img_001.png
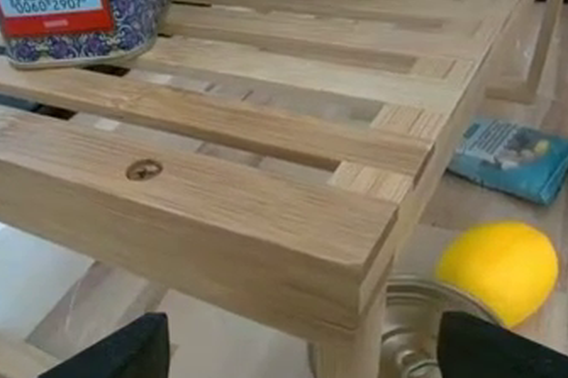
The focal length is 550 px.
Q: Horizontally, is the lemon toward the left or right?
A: right
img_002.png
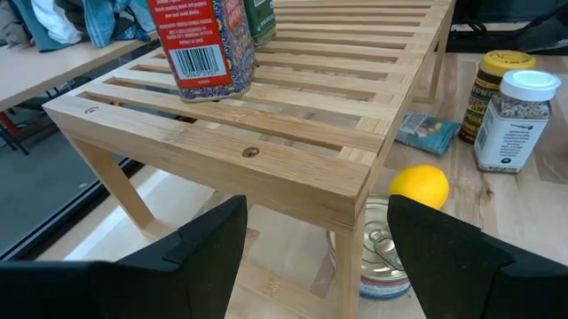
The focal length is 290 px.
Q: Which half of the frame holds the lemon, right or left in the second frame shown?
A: right
